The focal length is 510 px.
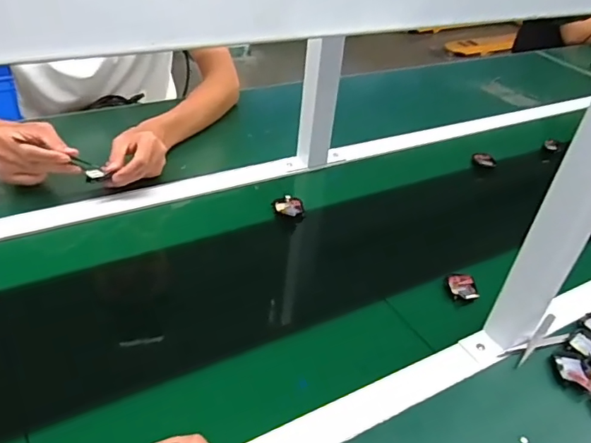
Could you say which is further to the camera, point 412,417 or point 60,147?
point 60,147

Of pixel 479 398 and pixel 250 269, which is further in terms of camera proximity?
pixel 250 269

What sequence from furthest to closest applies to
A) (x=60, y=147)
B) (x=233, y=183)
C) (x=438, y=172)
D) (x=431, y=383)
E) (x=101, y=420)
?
(x=438, y=172) > (x=233, y=183) > (x=60, y=147) > (x=431, y=383) > (x=101, y=420)

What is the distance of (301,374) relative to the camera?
0.519 meters

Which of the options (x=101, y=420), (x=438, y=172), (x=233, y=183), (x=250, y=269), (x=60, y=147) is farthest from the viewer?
(x=250, y=269)

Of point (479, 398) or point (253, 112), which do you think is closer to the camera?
point (479, 398)

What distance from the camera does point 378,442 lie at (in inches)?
18.01

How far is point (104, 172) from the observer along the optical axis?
2.352 ft

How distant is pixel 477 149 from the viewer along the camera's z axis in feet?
2.949

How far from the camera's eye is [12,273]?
2.464 ft

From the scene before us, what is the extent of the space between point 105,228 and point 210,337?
0.577 meters

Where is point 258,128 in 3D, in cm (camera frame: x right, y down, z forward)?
(-6.7, -16.5, 94.0)

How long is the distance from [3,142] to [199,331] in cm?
74.9

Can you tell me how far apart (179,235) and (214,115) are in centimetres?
22.4

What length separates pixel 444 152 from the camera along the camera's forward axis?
937 mm

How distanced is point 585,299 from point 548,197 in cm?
113.0

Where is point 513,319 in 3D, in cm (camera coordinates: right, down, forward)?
(24.3, 10.9, 56.2)

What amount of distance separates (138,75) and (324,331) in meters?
0.704

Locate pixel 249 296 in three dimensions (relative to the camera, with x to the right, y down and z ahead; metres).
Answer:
(-0.116, 0.192, 1.301)

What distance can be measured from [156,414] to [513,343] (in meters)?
0.394

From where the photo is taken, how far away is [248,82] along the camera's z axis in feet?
8.841

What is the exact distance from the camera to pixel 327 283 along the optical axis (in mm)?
1028

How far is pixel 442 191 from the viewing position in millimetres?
971
